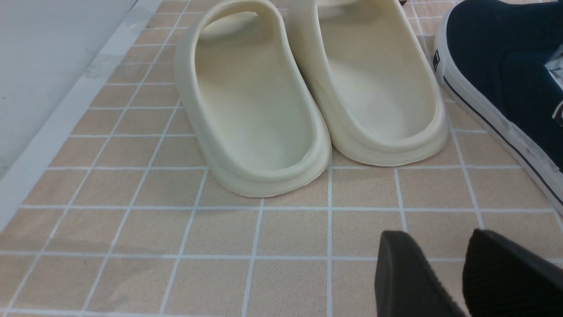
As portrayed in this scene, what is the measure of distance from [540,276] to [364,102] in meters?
0.245

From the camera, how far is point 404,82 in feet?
1.086

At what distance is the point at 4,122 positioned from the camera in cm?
40.1

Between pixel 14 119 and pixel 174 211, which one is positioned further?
pixel 14 119

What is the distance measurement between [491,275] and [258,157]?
0.207 metres

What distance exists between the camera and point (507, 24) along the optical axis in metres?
0.297

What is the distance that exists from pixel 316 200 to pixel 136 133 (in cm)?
17.9

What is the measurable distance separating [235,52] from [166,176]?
150mm

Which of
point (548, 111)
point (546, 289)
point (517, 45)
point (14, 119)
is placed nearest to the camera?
point (546, 289)

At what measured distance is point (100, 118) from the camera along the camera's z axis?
0.376 meters

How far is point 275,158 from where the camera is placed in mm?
289

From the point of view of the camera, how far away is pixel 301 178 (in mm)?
274

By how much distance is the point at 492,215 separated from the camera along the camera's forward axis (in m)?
0.259

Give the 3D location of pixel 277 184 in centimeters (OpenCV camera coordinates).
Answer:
(-0.4, 1.4, 27.1)

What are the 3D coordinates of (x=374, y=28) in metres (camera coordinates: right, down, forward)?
(0.087, -0.129, 0.382)

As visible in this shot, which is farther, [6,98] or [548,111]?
[6,98]

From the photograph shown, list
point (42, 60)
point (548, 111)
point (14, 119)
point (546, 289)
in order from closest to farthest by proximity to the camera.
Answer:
1. point (546, 289)
2. point (548, 111)
3. point (14, 119)
4. point (42, 60)

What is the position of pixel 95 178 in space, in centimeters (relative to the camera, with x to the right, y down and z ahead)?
(-15.0, 1.2, 31.9)

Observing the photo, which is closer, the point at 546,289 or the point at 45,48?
the point at 546,289

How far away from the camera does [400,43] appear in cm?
34.8

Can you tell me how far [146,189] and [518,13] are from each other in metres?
0.308

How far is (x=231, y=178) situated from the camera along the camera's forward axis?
279 millimetres

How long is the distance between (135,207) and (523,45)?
0.994 feet
